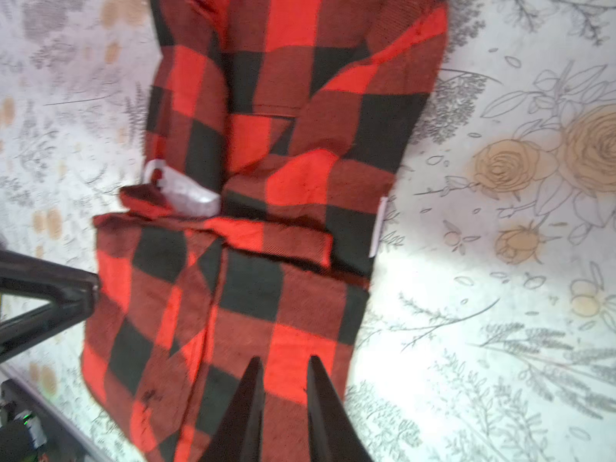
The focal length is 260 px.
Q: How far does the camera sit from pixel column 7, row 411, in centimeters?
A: 30.5
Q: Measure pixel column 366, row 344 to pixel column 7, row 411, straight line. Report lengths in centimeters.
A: 47.0
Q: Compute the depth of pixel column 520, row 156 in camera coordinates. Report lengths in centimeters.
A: 14.6
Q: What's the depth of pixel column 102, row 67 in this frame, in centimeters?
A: 25.3
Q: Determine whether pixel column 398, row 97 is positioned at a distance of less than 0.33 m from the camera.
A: Yes
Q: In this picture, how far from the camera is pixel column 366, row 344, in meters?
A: 0.180
